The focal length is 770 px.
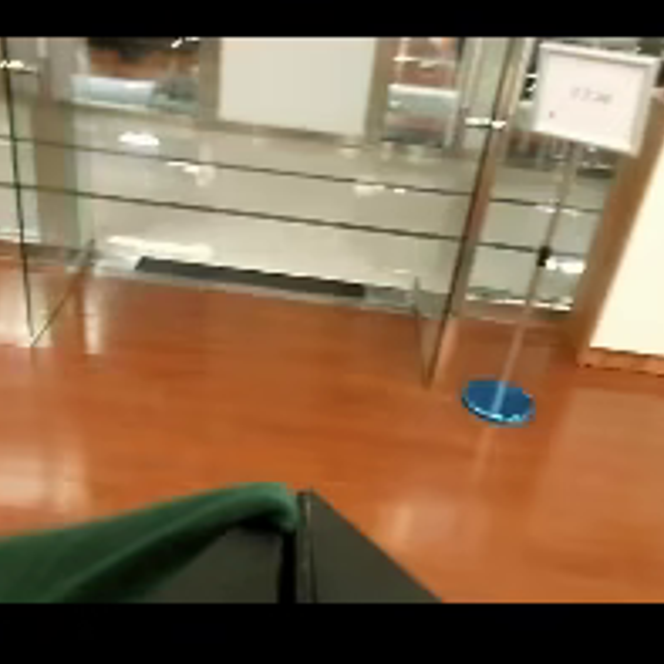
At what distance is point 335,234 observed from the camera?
2.228m

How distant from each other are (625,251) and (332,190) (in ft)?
2.537

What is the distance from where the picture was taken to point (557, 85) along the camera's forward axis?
1.495 meters

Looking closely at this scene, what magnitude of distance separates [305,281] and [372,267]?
20.4 cm

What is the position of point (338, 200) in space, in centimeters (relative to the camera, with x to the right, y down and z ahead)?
(1.8, -36.7, 217.9)

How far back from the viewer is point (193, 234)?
2.281 m

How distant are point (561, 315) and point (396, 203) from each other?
1.806 feet

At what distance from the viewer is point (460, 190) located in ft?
6.896

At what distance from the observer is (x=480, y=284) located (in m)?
2.190

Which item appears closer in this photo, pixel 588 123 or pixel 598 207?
pixel 588 123

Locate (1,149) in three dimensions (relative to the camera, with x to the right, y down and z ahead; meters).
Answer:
(-0.885, -0.489, 2.043)

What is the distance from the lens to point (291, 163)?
214.1 cm

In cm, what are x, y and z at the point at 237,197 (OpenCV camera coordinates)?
(-27.0, -38.6, 221.2)

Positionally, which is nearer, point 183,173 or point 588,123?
point 588,123

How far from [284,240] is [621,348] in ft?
3.141

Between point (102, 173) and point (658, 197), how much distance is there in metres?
1.466

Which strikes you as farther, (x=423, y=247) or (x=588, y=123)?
(x=423, y=247)

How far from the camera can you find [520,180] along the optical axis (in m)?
2.030

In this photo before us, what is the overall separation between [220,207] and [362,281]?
0.464 m

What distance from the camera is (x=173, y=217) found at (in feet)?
7.421

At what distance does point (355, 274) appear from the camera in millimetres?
2278
